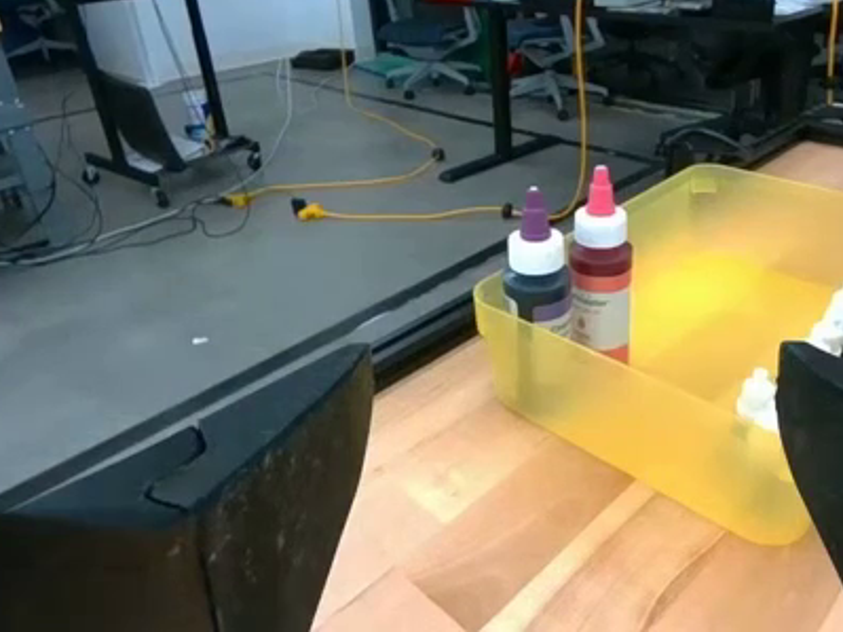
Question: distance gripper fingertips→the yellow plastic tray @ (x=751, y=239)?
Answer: 42.7 cm

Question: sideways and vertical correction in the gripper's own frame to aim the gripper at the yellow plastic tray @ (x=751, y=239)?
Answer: 16.2 cm to the right and 10.3 cm down

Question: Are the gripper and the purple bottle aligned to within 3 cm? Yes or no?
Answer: No

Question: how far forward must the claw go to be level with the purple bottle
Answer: 21.6 cm

